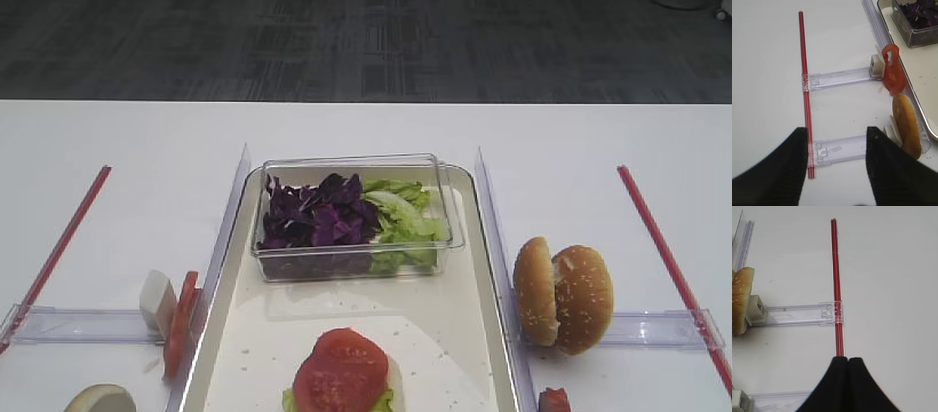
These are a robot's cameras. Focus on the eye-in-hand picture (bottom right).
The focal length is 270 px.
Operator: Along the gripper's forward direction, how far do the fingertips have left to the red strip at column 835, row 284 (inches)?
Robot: 10.6 inches
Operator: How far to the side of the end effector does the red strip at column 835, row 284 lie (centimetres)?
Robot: left by 1.6 centimetres
